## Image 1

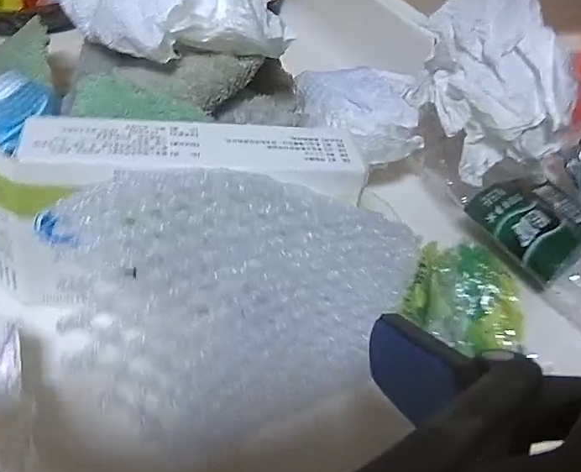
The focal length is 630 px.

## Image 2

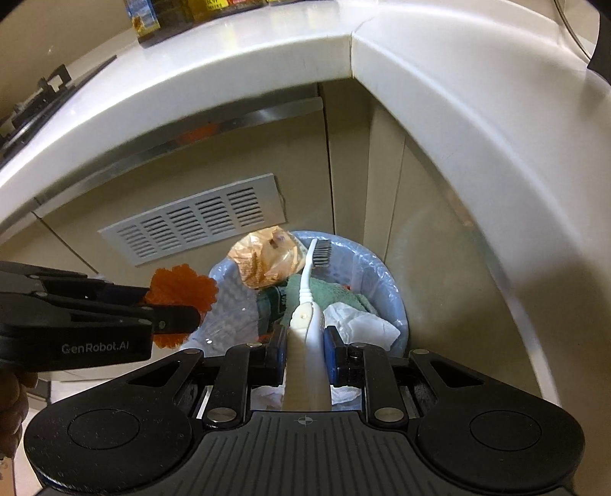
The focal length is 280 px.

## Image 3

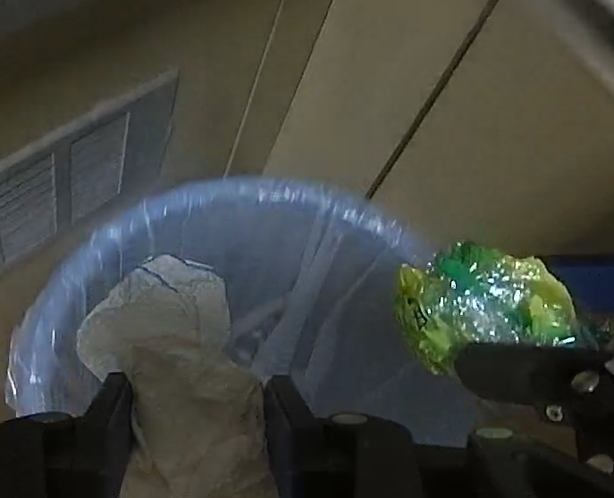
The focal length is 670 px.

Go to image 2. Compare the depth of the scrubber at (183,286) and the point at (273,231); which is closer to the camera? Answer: The scrubber at (183,286).
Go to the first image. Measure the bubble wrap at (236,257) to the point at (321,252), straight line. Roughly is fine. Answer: 1 inch.
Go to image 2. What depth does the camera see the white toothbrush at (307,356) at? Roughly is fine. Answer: 5 inches.
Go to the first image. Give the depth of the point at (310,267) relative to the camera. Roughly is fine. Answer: 8 inches.
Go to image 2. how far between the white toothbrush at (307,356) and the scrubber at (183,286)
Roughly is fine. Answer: 4 inches.
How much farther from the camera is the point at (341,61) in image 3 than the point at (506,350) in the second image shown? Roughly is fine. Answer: 9 inches.
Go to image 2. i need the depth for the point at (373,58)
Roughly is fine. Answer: 5 inches.
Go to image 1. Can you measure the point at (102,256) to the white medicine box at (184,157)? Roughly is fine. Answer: 2 inches.
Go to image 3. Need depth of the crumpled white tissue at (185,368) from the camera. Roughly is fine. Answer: 6 inches.
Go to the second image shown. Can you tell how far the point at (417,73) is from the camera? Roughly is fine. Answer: 4 inches.
